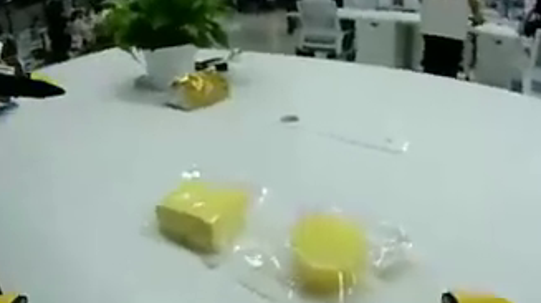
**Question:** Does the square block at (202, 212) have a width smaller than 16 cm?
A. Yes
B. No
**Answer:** A

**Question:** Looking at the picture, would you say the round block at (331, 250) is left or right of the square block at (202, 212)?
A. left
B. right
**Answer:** B

